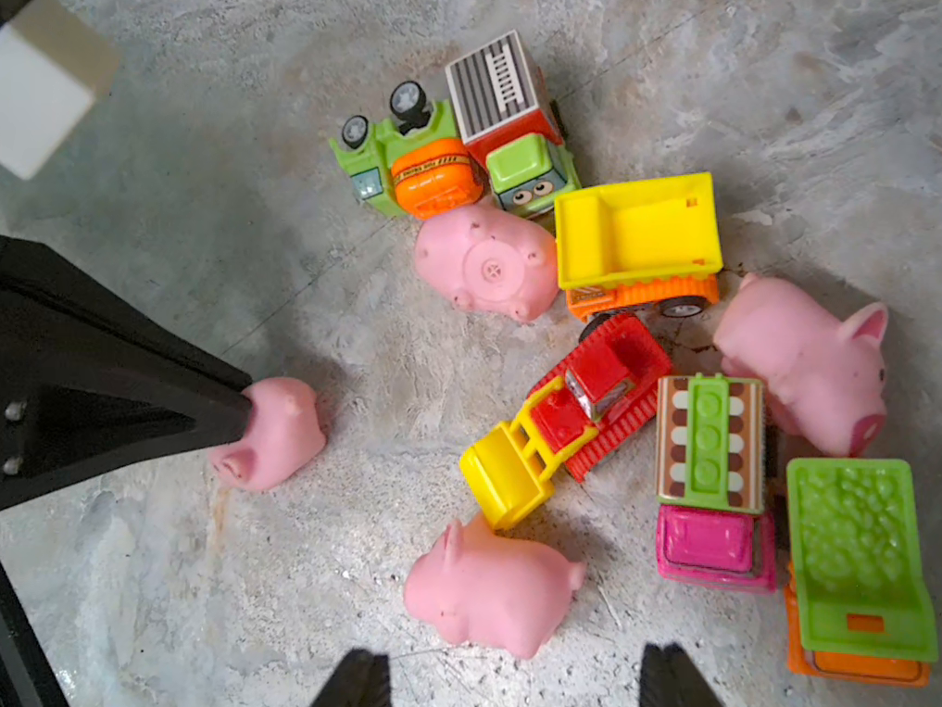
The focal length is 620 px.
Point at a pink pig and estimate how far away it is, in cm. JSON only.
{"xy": [488, 587], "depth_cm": 16.2}
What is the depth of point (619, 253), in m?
0.172
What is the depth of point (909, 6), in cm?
17.9
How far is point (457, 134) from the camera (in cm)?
20.3
